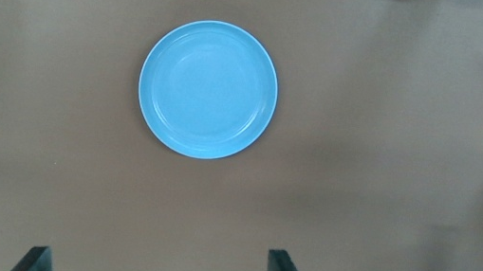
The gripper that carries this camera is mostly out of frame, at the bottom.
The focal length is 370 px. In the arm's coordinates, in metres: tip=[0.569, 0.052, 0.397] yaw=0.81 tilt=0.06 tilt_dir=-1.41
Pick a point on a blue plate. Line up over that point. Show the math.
Blue plate: at (209, 90)
Spot straight below the gripper: (187, 121)
Gap right in the image ~ 0.032 m
Gap up in the image ~ 0.047 m
Image right, in the arm's axes = (cos(yaw), sin(yaw)) = (cos(0.81), sin(0.81)) = (0.689, 0.724)
Image up, in the arm's axes = (-sin(yaw), cos(yaw)) = (-0.724, 0.689)
Move = gap right * image right + gap up * image up = 0.032 * (0.689, 0.724) + 0.047 * (-0.724, 0.689) = (-0.012, 0.056) m
New position = tip + move = (0.569, 0.052) + (-0.012, 0.056) = (0.557, 0.108) m
Distance to move = sqrt((-0.012)**2 + 0.056**2) = 0.057 m
Already lined up (within 0.02 m)? 0.057 >= 0.02, so no
